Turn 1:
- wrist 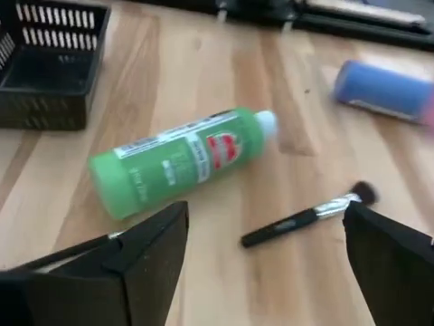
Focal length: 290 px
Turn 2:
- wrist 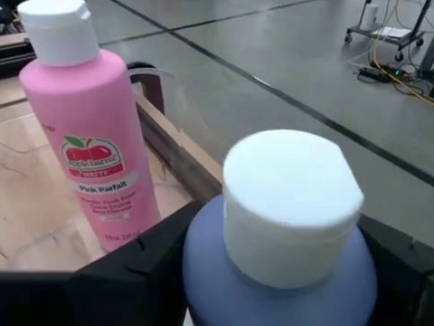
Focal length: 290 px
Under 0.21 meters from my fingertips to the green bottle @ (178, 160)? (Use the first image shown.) Yes
